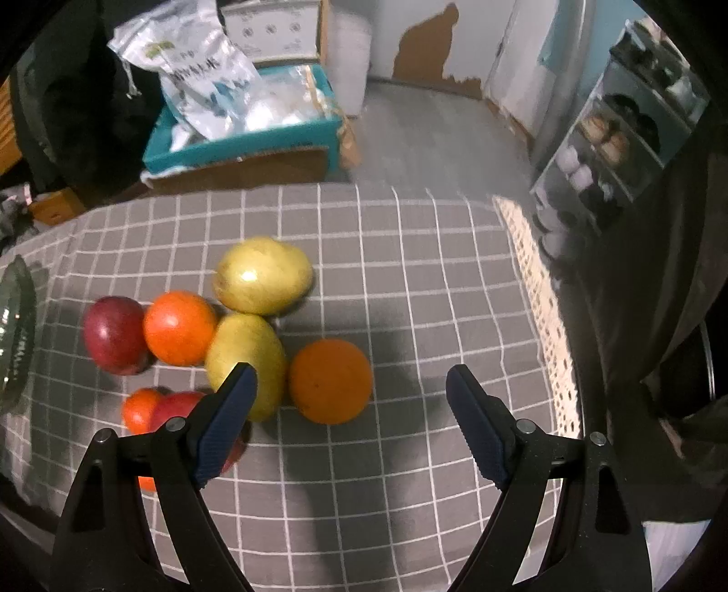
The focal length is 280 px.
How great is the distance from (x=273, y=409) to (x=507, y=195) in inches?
42.18

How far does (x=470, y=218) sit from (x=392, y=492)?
0.279 metres

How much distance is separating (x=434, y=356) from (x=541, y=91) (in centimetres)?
156.2

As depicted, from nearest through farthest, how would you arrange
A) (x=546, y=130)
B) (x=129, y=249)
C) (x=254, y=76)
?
(x=129, y=249), (x=254, y=76), (x=546, y=130)

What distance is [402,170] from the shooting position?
0.883 metres

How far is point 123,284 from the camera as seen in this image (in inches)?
9.33

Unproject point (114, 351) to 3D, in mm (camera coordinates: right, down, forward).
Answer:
(-189, 45, 160)

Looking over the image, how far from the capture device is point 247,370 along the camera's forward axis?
0.341 feet

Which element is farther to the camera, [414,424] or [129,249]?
[129,249]

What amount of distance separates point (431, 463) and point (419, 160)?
3.193 ft

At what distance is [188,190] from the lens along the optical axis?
0.429 meters

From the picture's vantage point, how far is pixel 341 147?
1.504 feet

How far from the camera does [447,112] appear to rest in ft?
3.737

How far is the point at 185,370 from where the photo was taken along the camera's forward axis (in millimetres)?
219

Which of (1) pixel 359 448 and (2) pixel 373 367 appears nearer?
(1) pixel 359 448

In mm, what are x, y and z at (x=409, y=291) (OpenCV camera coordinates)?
(55, -3, 266)

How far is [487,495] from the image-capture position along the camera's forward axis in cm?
18.1
